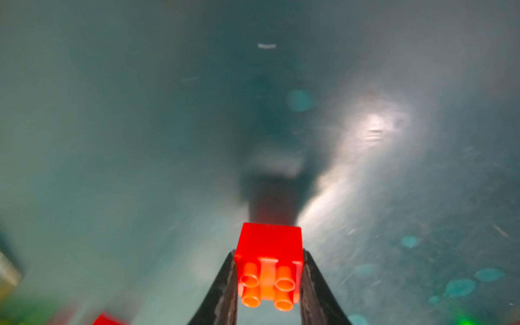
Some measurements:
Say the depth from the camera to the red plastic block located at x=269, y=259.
3.1 inches
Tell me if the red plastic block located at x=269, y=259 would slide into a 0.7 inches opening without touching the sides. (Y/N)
N
